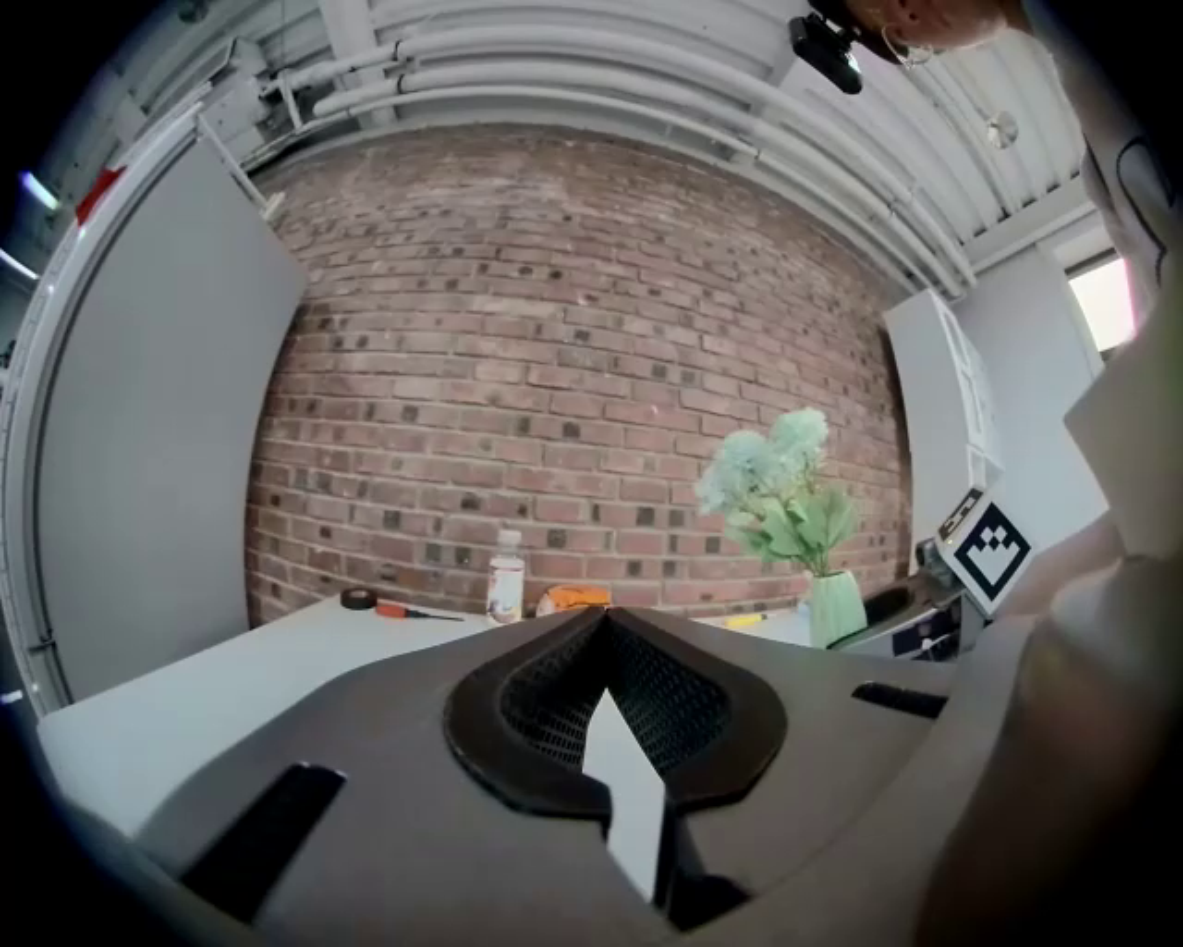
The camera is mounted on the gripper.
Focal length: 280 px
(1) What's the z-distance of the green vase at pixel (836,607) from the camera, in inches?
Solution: 7.3 in
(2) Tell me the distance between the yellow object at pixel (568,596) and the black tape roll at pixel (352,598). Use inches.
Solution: 16.4 in
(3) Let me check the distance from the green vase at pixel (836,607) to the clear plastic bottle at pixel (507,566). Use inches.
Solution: 17.8 in
